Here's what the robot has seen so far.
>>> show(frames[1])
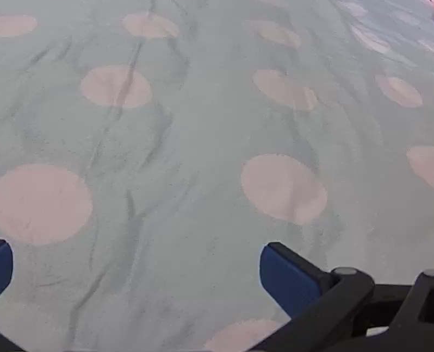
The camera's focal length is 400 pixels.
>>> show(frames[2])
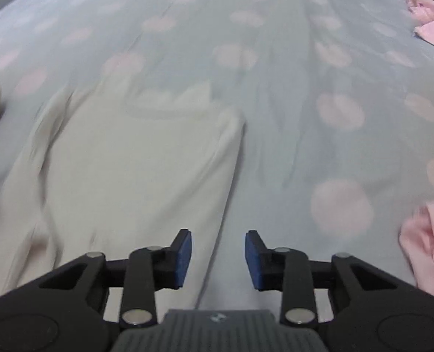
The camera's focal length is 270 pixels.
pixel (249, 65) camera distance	389 mm
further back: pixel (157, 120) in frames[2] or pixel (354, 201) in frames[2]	pixel (157, 120) in frames[2]
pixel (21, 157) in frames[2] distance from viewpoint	284 mm
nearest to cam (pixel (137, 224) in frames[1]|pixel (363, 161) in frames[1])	pixel (137, 224) in frames[1]
